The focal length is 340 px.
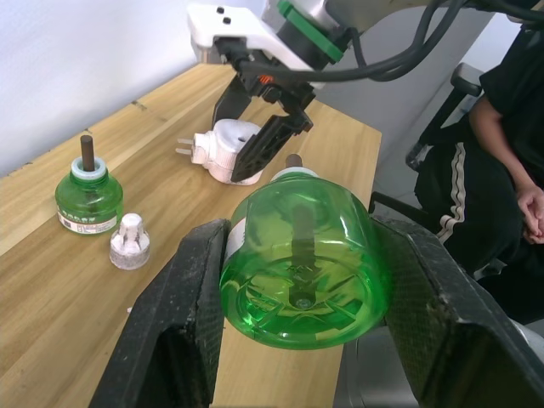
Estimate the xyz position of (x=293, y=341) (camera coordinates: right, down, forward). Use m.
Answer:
(0.006, 0.037, 0.089)

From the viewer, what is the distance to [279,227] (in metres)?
0.08

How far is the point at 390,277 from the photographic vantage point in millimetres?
80

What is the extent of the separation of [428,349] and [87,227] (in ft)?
0.82

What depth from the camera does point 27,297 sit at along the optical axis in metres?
0.21

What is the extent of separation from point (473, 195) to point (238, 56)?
89.9 centimetres

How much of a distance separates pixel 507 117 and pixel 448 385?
103.4 centimetres

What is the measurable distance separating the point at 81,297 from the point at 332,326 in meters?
0.20

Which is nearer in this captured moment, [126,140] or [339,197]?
[339,197]

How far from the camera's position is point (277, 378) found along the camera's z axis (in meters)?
0.22

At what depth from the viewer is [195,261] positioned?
0.07m

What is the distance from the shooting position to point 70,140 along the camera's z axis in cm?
32.1

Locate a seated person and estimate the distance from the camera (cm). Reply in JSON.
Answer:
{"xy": [510, 127], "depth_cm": 87.2}

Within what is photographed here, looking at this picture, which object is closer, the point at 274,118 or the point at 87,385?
the point at 87,385

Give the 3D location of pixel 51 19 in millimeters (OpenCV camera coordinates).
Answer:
(-173, -145, 265)

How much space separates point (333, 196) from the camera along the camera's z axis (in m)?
0.09

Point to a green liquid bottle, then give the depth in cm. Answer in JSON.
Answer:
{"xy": [302, 273], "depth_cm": 7.8}

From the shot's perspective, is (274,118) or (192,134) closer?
(274,118)

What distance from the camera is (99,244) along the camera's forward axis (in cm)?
25.3
